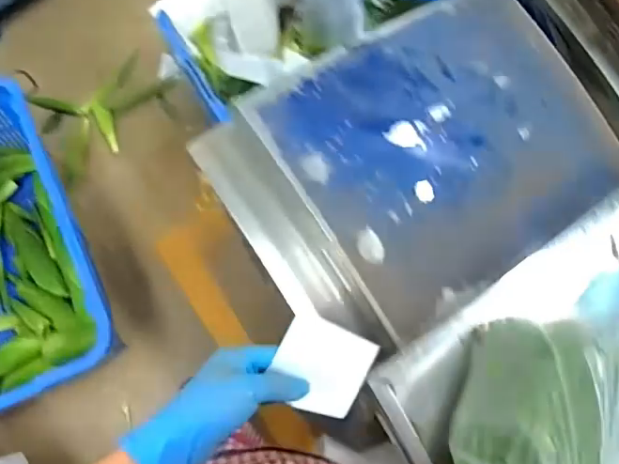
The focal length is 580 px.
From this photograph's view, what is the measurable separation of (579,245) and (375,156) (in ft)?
1.127

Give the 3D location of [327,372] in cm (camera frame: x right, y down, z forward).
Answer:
(1.5, 10.8, 44.3)

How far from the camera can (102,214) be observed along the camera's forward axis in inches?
57.03

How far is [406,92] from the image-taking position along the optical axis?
92.3 centimetres

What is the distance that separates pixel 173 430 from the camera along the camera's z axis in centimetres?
35.5

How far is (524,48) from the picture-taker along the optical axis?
3.178 feet

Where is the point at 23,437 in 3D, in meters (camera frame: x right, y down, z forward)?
(-0.725, 0.517, 1.281)

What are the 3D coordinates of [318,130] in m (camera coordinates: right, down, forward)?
(0.018, -0.157, 0.893)

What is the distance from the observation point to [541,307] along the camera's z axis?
67.3 cm

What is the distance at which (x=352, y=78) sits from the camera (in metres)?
0.920

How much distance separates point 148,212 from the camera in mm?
1476

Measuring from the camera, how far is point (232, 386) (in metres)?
0.397

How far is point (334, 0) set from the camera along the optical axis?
50.04 inches
